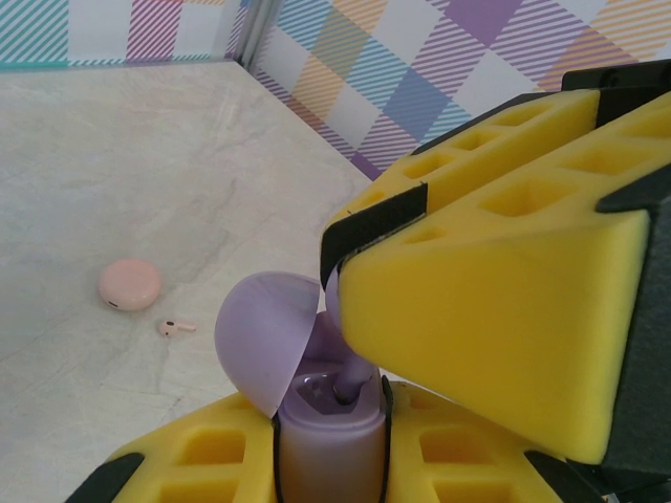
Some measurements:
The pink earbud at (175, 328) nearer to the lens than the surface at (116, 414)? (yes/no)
no
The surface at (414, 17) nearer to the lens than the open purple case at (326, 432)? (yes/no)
no
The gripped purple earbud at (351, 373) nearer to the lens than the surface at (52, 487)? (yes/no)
yes
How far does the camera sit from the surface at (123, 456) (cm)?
6.4 cm
